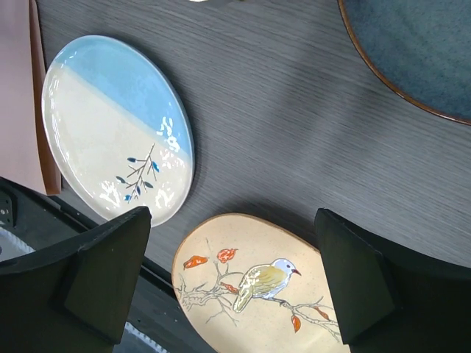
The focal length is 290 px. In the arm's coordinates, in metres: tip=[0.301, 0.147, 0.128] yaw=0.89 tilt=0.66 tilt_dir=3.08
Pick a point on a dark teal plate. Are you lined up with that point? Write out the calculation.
Dark teal plate: at (414, 42)
Going straight down, the gripper lands at: (287, 156)
Gap right in the image ≈ 0.078 m
Gap up in the image ≈ 0.086 m
Image right, in the arm's axes = (cos(yaw), sin(yaw)) = (cos(0.89), sin(0.89)) = (0.629, 0.777)
Image up, in the arm's axes = (-sin(yaw), cos(yaw)) = (-0.777, 0.629)
Move = gap right × image right + gap up × image up = 0.078 × (0.629, 0.777) + 0.086 × (-0.777, 0.629) = (-0.018, 0.115) m
New position = tip + move = (0.301, 0.147) + (-0.018, 0.115) = (0.283, 0.262) m
Length of the move = √((-0.018)² + 0.115²) = 0.116 m
Lined up (within 0.02 m)? 0.116 ≥ 0.02, so no
